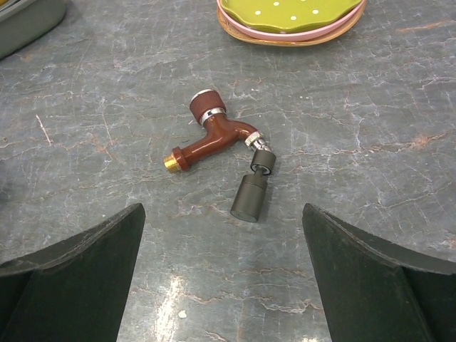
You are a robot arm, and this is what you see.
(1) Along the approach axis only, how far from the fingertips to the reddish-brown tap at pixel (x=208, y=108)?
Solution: approx. 7 in
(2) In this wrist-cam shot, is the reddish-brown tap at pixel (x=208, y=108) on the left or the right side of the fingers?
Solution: left
